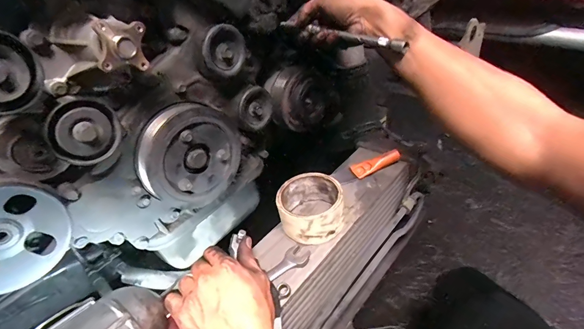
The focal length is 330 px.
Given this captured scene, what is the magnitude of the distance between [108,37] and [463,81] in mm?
407

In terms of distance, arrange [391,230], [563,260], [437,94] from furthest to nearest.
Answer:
1. [563,260]
2. [391,230]
3. [437,94]

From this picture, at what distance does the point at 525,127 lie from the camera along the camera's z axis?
34.9cm

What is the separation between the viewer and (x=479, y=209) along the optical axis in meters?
1.098

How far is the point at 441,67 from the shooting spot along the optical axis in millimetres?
406

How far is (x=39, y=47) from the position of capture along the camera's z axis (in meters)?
0.386

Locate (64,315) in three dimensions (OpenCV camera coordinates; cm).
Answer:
(-22.0, 14.6, 32.2)

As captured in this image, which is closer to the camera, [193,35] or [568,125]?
[568,125]

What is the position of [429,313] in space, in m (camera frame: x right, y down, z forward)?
(0.367, 0.400, 0.887)

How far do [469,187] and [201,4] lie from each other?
1.024 m

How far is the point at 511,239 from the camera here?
1.051 meters

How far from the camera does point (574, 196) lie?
0.330 metres

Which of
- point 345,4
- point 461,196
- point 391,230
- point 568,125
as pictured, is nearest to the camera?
point 568,125

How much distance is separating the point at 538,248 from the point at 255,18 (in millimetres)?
1067

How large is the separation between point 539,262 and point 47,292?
1262 millimetres

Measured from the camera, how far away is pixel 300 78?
584 mm

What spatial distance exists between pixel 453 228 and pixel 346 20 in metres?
0.911

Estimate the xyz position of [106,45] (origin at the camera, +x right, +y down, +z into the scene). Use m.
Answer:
(-0.202, -0.130, 0.365)

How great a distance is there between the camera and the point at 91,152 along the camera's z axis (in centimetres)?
38.2

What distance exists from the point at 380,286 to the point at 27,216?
2.733 feet

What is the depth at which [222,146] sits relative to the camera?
51.8 centimetres

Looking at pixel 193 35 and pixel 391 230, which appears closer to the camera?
pixel 193 35

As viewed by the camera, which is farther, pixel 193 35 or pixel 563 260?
pixel 563 260
